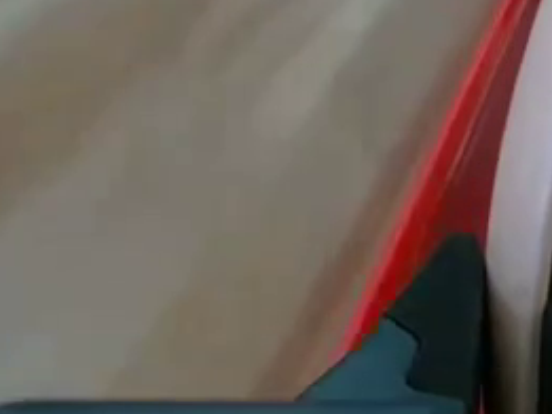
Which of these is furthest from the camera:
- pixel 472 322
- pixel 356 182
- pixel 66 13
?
pixel 356 182

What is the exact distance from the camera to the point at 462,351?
0.066 m

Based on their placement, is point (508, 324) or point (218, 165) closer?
point (508, 324)

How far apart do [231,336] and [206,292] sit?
1.4 centimetres

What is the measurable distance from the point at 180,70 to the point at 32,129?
0.046 m

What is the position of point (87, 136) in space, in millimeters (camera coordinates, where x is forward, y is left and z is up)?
(204, 50, 20)

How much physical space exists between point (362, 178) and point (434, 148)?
37mm

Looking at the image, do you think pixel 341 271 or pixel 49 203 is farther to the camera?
pixel 341 271

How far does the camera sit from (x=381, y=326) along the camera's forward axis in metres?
0.073

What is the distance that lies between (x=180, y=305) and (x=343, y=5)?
12.9cm

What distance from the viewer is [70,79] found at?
0.207 metres

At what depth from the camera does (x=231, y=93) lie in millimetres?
227

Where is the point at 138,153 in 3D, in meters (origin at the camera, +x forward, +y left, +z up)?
(0.209, 0.038, 0.016)

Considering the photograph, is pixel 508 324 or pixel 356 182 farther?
pixel 356 182

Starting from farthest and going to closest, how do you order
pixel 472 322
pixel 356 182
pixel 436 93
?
1. pixel 436 93
2. pixel 356 182
3. pixel 472 322

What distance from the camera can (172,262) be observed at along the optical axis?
0.669ft

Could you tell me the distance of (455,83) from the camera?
10.74 inches

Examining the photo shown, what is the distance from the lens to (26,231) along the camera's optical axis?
0.626 ft

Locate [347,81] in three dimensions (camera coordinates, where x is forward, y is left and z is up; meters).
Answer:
(0.249, -0.026, 0.046)

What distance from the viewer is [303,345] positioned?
213 mm

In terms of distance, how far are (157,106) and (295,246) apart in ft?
0.194

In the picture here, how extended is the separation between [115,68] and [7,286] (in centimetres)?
6.8

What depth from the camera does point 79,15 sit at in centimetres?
21.3
